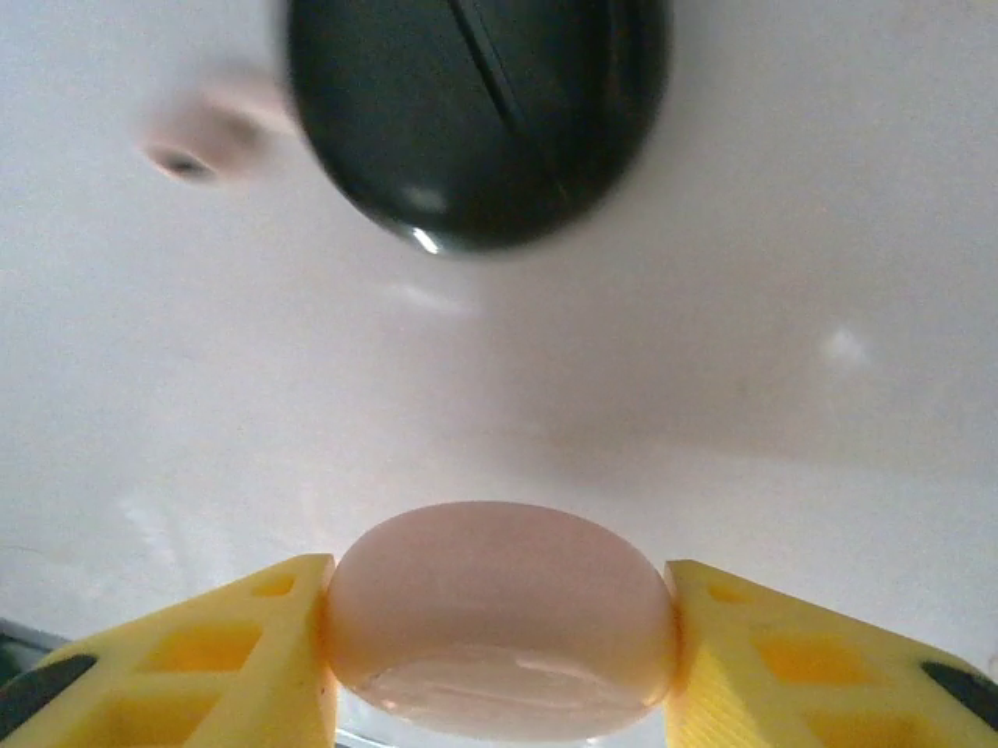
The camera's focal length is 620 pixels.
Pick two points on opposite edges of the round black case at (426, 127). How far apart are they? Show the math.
Physical span ~ 4.4 cm
Endpoints: (303, 127), (651, 127)
Apparent span = 651 - 303 = 348 px
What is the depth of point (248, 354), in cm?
13.0
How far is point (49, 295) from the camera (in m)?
0.138
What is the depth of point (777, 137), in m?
0.081
